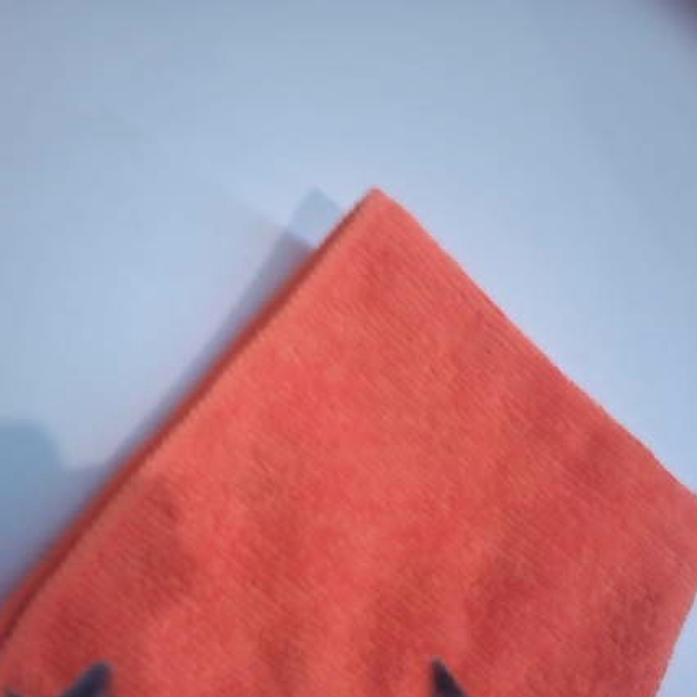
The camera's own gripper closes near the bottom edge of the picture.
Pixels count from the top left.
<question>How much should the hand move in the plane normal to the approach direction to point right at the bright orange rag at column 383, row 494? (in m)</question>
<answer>It's 0.020 metres right and 0.041 metres down in the gripper's frame.</answer>
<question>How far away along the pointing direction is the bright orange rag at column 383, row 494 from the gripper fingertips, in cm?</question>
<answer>Roughly 9.6 centimetres.</answer>
